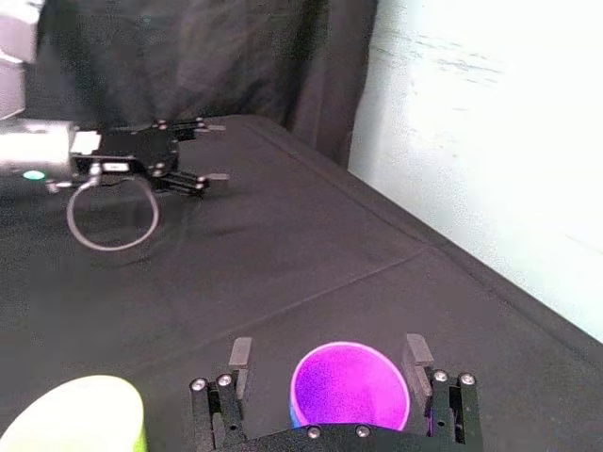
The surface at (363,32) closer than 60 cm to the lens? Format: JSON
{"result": false}
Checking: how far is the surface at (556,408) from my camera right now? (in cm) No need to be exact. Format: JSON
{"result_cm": 30}
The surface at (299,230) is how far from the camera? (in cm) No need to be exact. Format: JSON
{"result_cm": 49}
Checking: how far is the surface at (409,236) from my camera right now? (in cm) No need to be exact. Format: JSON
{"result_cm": 49}
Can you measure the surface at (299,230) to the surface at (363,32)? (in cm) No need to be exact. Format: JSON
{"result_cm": 51}
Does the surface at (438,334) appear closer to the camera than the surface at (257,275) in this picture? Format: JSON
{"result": true}
